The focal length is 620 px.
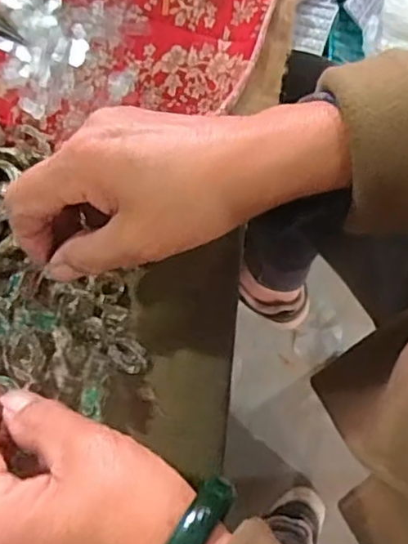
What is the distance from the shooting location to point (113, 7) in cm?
40.3

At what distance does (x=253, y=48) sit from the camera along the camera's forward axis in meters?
0.38

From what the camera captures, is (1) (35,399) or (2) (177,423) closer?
(1) (35,399)

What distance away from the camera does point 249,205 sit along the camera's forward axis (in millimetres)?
278

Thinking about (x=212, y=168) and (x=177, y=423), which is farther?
(x=177, y=423)

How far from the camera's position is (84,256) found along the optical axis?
304mm

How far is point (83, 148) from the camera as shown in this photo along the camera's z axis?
27.3 centimetres

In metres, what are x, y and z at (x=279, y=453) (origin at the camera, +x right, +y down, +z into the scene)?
(0.124, 0.287, 1.018)

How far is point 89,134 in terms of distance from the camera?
0.908 ft

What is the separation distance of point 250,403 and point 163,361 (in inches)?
27.01

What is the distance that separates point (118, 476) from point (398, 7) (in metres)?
0.78

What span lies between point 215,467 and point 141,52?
258mm

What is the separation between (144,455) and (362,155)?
0.521ft

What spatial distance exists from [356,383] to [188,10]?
0.978 ft

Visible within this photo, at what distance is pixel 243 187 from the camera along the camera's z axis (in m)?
0.27

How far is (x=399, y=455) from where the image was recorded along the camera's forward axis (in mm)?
385

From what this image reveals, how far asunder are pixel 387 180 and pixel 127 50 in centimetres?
20.9

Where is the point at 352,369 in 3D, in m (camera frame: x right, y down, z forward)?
(0.116, 0.075, 0.480)

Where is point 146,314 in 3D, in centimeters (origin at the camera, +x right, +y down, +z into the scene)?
(-3.3, 2.3, 37.9)

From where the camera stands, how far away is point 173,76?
391mm
